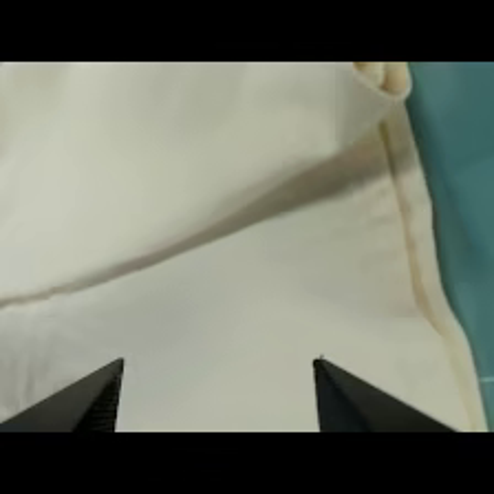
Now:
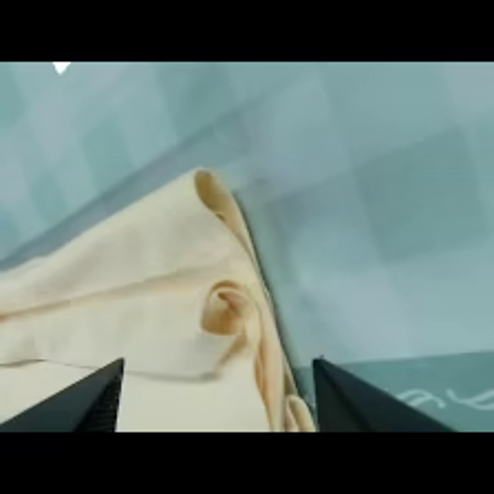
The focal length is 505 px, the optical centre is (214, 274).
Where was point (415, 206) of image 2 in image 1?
out of view
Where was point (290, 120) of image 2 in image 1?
out of view
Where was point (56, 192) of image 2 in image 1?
out of view
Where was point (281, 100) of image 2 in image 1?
out of view
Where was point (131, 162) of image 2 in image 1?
out of view
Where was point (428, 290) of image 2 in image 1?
out of view
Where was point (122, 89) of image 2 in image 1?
out of view
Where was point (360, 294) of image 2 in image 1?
out of view
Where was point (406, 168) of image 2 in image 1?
out of view
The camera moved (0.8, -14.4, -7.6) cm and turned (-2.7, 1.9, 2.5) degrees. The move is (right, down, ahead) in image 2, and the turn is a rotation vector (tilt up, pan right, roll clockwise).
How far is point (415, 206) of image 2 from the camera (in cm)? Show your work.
Match in image 1: out of view, so can't triangulate
Depth by eye ≈ 18.4 cm
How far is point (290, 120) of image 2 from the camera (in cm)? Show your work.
Match in image 1: out of view, so can't triangulate
Depth by eye ≈ 20.4 cm
